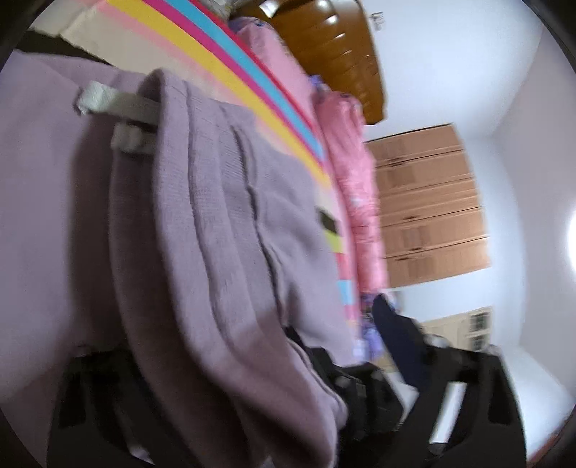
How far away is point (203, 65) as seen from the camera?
19.7 centimetres

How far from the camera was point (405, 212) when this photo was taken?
8.065ft

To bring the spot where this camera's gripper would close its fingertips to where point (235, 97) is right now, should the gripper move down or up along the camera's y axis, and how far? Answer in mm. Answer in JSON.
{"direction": "up", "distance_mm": 223}

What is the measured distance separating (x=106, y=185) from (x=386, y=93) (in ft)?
7.67

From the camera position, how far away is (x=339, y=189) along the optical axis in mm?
1087

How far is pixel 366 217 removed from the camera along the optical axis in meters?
1.17

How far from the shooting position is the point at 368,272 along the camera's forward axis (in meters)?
1.18

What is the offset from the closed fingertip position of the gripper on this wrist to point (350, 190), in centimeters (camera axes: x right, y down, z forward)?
(32.2, -27.0, 95.3)

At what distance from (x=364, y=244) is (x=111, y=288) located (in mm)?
1211

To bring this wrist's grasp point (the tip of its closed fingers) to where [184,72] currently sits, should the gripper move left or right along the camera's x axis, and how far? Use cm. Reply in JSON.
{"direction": "left", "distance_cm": 10.9}

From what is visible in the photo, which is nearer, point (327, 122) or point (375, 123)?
point (327, 122)

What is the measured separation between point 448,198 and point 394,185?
2.457 feet

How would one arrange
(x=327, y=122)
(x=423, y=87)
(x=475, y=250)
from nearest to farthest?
(x=327, y=122), (x=423, y=87), (x=475, y=250)

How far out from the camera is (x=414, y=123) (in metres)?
2.18

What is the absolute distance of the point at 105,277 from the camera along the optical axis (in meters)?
0.09

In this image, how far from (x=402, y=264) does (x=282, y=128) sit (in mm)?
2638

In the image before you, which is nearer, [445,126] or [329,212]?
[329,212]

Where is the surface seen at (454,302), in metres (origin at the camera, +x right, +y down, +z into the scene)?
(2.608, 1.022, 2.619)

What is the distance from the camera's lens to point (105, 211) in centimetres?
9.7

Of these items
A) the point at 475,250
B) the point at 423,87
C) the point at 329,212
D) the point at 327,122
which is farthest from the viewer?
the point at 475,250

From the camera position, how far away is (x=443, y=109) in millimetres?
1822

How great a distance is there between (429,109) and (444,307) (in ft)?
9.28

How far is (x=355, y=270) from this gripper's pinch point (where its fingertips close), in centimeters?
113.1

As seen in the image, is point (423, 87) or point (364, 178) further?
point (423, 87)

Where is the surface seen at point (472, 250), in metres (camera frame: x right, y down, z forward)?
(2.331, 0.170, 2.070)

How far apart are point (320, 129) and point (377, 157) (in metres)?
1.85

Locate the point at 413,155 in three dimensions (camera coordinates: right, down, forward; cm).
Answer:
(160.4, -103.6, 236.0)
